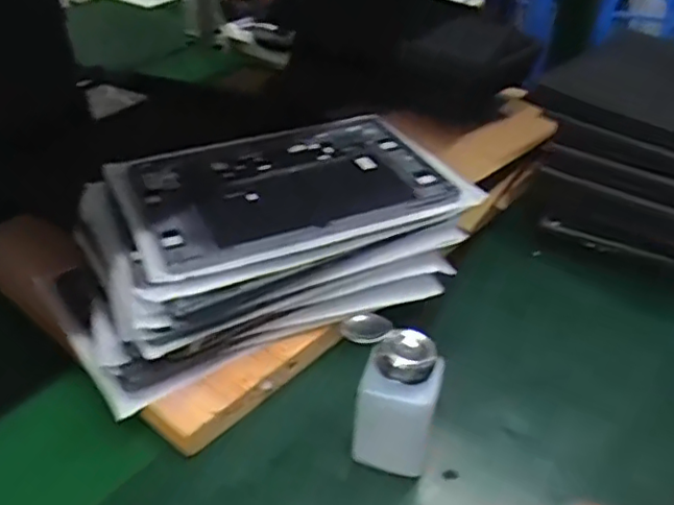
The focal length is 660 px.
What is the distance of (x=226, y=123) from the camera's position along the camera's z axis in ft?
2.977

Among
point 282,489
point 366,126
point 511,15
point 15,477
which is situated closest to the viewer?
point 282,489

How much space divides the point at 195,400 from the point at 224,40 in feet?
3.062

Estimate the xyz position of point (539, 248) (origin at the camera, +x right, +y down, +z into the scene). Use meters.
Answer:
(0.239, -0.004, 0.780)

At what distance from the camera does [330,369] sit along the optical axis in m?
0.554

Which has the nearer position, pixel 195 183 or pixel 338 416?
pixel 338 416

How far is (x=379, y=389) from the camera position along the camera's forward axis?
0.443 m

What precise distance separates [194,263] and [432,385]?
0.193m

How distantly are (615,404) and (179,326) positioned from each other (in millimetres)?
786

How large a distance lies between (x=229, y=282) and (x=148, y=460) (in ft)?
0.525

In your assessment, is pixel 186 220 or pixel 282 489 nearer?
pixel 282 489

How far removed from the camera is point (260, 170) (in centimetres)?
60.7

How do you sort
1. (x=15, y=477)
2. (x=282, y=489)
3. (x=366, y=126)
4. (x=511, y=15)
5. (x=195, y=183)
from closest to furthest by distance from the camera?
(x=282, y=489)
(x=15, y=477)
(x=195, y=183)
(x=366, y=126)
(x=511, y=15)

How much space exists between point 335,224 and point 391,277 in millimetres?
71

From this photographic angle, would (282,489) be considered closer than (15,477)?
Yes

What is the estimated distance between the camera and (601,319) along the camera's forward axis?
2.944ft

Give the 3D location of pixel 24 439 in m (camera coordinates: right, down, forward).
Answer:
(-0.245, 0.147, 0.518)

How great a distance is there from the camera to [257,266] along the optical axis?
1.636 feet

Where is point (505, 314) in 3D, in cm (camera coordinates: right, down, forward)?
(23.4, 8.6, 92.1)

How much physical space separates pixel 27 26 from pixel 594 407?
1017 mm

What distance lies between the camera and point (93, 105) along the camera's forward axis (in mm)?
1039

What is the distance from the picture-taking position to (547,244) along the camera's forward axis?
76.7 cm

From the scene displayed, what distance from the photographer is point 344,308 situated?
55.6 centimetres
